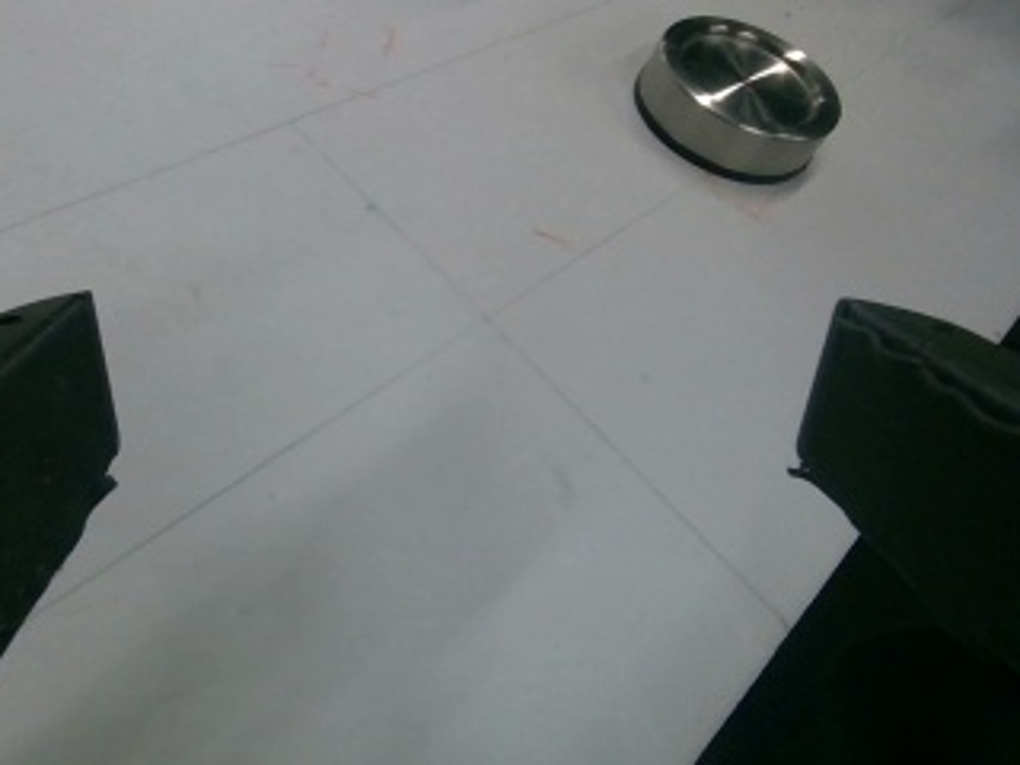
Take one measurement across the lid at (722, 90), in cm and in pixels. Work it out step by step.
Physical size ≈ 6.8 cm
Endpoints: (658, 48), (815, 152)
Size in pixels = sqrt((815 - 658)^2 + (152 - 48)^2) = 188 px
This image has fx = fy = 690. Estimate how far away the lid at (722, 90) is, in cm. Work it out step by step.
Distance from the camera = focal length * physical size / size in pixels = 690 * 6.8 / 188 = 25.0 cm
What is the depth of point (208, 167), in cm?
20.4
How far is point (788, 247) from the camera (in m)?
0.240
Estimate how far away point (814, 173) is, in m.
0.266
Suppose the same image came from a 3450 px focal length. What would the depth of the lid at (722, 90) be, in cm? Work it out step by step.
Distance from the camera = focal length * physical size / size in pixels = 3450 * 6.8 / 188 = 124.8 cm
